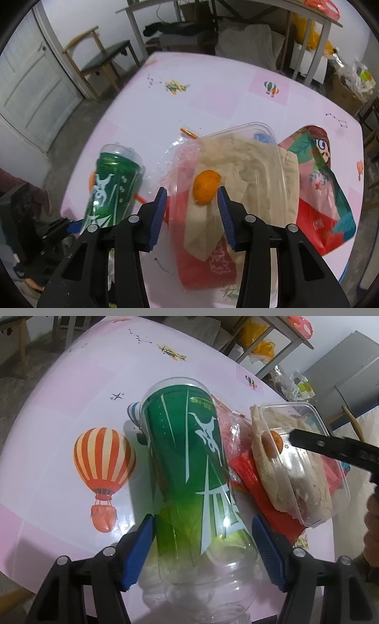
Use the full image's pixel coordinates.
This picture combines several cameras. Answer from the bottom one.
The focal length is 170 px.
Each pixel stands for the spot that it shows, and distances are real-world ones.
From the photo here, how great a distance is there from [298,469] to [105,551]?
0.810 feet

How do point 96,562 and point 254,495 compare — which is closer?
point 96,562

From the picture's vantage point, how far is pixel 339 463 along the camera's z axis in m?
0.208

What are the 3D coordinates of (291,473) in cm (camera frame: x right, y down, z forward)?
(14.1, 0.5, 21.0)

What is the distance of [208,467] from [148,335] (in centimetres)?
36.5

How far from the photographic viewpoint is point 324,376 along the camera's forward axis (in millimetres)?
1225

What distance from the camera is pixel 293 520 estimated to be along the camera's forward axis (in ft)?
0.642

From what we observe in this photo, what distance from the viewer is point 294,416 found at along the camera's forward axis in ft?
0.771

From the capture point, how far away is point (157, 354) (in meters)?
0.264

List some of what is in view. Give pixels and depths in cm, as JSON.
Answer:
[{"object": "pink table", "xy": [60, 404], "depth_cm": 14.0}, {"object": "green-labelled plastic bottle", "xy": [190, 466], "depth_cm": 10.0}]

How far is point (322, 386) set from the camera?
49.24 inches

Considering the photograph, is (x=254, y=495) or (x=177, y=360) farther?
(x=177, y=360)

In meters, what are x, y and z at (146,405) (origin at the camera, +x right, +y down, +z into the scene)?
(-0.034, -0.051, 0.127)

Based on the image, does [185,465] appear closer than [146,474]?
Yes

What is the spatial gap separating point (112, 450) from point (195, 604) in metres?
0.140

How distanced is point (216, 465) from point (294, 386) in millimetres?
1697

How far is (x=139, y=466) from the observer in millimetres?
157

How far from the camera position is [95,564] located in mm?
61
